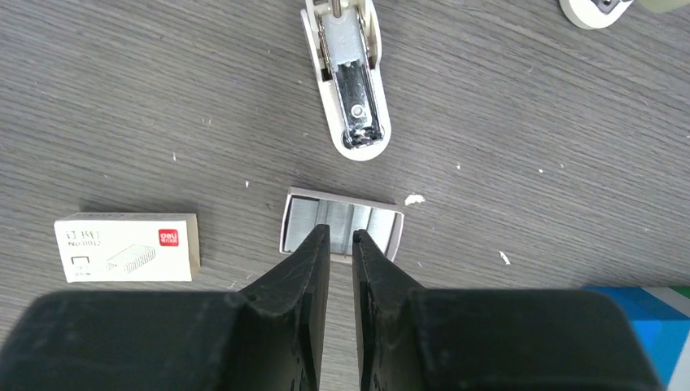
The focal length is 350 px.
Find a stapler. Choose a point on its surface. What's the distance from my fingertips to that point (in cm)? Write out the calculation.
Where the fingertips would meet: at (339, 236), depth ≈ 14.9 cm
Stapler: at (341, 20), depth ≈ 13.2 cm
Ahead = object depth − fingertip depth = 13.2 − 14.9 = -1.7 cm
Right of the fingertips ≈ 0.1 cm
Down from the fingertips ≈ -8.3 cm
Distance = √(ahead² + right² + down²) = √((-1.7)² + 0.1² + (-8.3)²) = 8.5 cm
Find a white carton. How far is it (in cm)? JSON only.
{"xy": [118, 246], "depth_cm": 15.5}
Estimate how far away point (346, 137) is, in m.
0.158
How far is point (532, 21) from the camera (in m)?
0.160
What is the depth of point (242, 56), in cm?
15.2
